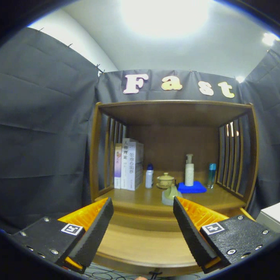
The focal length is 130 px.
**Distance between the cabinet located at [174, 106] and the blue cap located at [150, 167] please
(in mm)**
341 millimetres

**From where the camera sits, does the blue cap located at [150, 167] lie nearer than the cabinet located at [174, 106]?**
no

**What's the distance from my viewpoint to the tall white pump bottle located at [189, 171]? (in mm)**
568 millimetres

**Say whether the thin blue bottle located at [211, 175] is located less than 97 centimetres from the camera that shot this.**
yes

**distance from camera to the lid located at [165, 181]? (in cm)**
55.1 centimetres

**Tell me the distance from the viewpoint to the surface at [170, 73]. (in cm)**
135.3 centimetres

